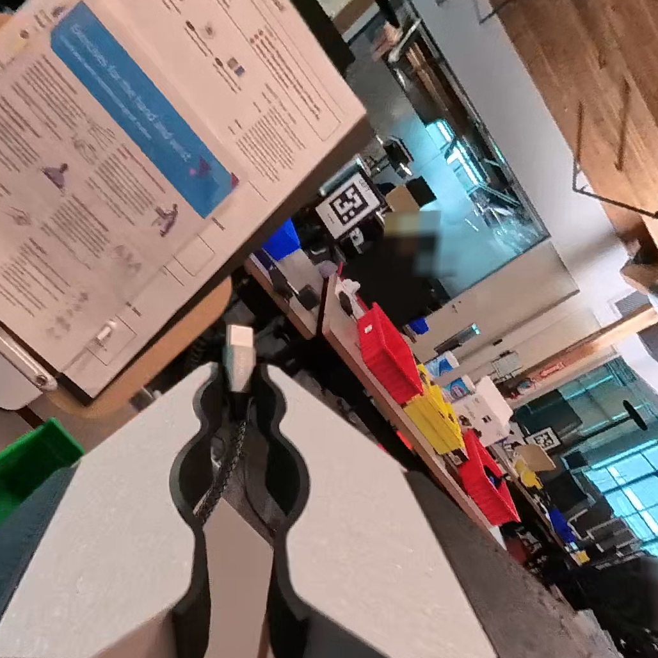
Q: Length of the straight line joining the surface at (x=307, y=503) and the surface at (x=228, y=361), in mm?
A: 57 mm
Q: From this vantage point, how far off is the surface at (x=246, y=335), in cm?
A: 13.8 cm
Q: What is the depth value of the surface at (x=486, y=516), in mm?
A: 2187 mm
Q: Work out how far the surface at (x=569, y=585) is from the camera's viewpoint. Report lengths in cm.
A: 342.1 cm
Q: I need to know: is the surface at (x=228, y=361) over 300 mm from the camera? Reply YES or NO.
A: NO
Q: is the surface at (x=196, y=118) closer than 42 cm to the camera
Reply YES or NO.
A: NO
